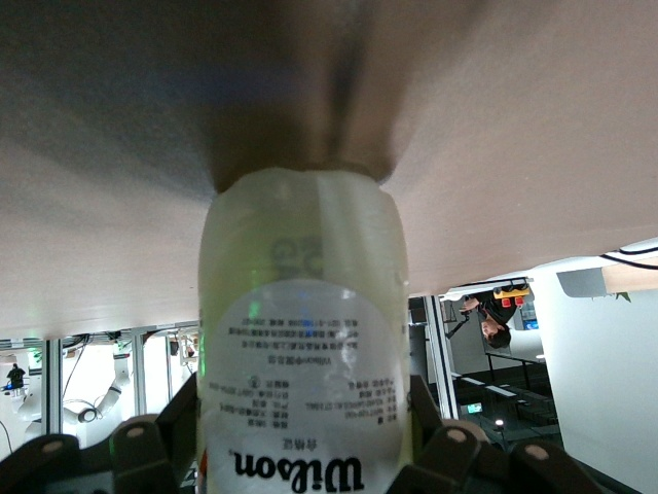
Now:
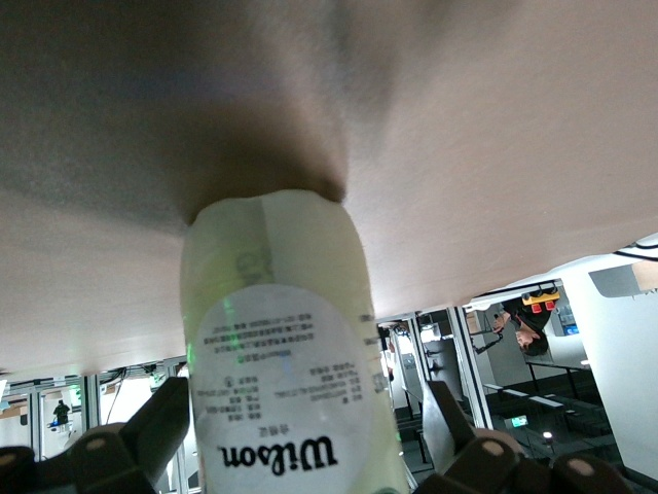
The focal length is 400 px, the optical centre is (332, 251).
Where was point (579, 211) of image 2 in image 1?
[594, 215]
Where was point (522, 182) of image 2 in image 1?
[564, 181]
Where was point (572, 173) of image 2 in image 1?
[614, 176]
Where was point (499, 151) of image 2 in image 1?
[563, 146]
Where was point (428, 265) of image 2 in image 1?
[427, 255]
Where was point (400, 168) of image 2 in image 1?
[458, 154]
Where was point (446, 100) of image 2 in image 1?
[549, 79]
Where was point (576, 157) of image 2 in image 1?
[630, 160]
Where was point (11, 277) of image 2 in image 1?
out of view
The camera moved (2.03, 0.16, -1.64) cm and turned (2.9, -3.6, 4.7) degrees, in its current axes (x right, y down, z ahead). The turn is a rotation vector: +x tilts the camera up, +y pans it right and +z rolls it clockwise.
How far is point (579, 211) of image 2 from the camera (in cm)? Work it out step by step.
In image 1: (594, 215)
Lens distortion: small
Without the rotation = (594, 215) rotated by (-2.9, 3.6, -4.7) degrees = (627, 211)
Shift in x = 627 − 579 = 48 px
Pixels from centre = 627 − 332 = 295 px
Depth = (focal length × move right − pixels from centre × move ahead) / shift = (400 × 2.03 − 295 × (-1.64)) / 48 = (812 − (-483.8)) / 48 = 1295.8 / 48 = 27.0 cm
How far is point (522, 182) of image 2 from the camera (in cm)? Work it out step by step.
In image 1: (564, 181)
Lens distortion: small
Without the rotation = (564, 181) rotated by (-2.9, 3.6, -4.7) degrees = (591, 179)
Shift in x = 591 − 522 = 69 px
Pixels from centre = 591 − 332 = 259 px
Depth = (focal length × move right − pixels from centre × move ahead) / shift = (400 × 2.03 − 259 × (-1.64)) / 69 = (812 − (-424.76)) / 69 = 1236.76 / 69 = 17.9 cm
